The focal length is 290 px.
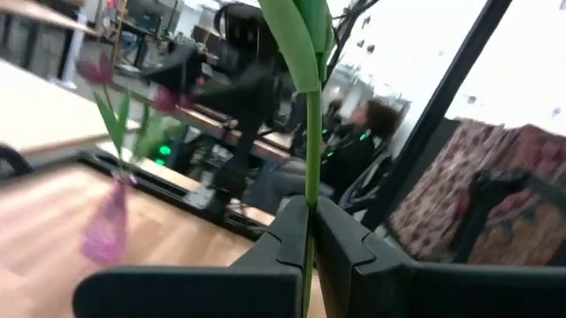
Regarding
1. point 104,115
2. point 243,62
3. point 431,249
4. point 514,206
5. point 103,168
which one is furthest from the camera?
point 431,249

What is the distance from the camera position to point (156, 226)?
63.4 centimetres

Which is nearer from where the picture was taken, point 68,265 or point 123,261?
point 68,265

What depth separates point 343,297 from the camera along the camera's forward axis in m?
0.067

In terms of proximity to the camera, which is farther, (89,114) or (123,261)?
(89,114)

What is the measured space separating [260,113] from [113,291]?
0.906 ft

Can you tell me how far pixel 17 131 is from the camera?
2.416ft

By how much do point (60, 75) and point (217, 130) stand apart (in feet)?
10.333

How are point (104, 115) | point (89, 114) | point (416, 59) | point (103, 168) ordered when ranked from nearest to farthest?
1. point (104, 115)
2. point (103, 168)
3. point (89, 114)
4. point (416, 59)

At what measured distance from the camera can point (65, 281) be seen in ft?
1.398

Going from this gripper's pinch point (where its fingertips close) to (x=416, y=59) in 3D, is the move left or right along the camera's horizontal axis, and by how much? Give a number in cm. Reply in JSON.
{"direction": "right", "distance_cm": 213.0}

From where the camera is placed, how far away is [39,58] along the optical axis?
3033 millimetres

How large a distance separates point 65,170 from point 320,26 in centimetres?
79.6

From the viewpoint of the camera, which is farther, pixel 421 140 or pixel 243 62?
pixel 421 140

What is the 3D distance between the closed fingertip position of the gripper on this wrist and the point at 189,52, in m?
0.270

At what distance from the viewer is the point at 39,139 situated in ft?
2.447

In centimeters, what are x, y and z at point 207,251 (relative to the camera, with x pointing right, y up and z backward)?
(-17.1, -19.9, -63.2)

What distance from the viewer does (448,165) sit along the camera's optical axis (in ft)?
10.392

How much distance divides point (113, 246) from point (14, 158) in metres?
0.298

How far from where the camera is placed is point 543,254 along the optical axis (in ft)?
6.181

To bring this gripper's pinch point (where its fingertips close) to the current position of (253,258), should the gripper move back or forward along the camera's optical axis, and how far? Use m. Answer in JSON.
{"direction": "back", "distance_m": 0.048}

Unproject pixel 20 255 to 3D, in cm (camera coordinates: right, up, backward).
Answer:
(-40.4, -14.5, -43.4)

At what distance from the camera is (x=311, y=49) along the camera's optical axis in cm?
8.0

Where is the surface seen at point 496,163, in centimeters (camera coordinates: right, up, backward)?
(185.5, -2.3, -248.4)

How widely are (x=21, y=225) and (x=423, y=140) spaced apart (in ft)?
2.628

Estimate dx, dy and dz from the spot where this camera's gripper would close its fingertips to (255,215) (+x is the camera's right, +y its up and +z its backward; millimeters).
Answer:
(-97, -142, -734)

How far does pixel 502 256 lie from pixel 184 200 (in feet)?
7.923
